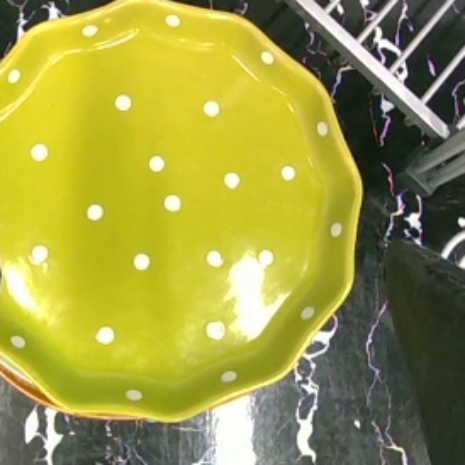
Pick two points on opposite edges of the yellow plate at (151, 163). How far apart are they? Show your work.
Actual size ≈ 19.1 cm
Edge pixels: (66, 17), (230, 397)
Apparent size = √((230 − 66)² + (397 − 17)²) = 414 px
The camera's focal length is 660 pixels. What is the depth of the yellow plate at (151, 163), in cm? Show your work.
Depth = focal length × actual size / apparent size = 660 × 19.1 / 414 = 30.4 cm
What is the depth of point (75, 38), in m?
0.314
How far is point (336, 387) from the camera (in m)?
0.369
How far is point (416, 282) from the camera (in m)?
0.130
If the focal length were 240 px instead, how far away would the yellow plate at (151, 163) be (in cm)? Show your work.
Depth = focal length × actual size / apparent size = 240 × 19.1 / 414 = 11.1 cm
